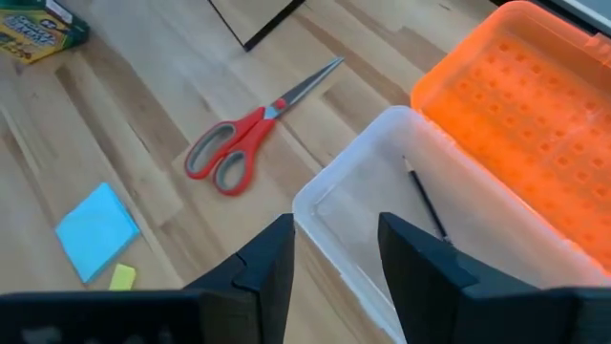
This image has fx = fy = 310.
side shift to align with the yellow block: 20 centimetres left
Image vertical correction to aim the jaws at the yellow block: Down
